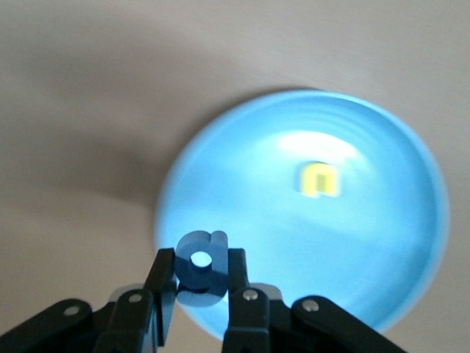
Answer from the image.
Q: 5 centimetres wide hole, the yellow arch-shaped letter pass or not
A. Yes
B. No
A: A
Q: how far away is the yellow arch-shaped letter from the camera in this shot
A. 38.2 centimetres
B. 24.9 centimetres
A: B
